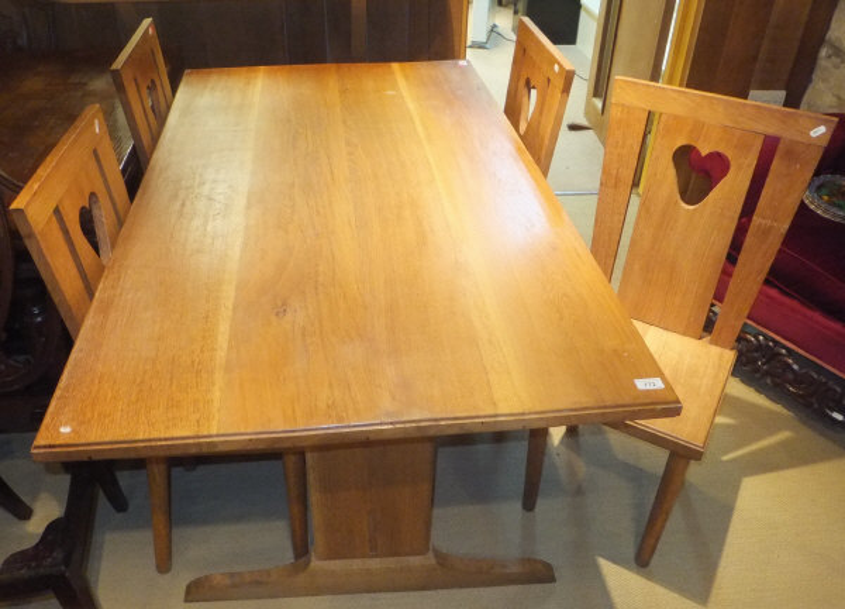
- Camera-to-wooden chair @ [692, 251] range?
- 187 centimetres.
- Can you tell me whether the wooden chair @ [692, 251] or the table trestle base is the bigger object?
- The wooden chair.
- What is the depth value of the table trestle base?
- 189 centimetres.
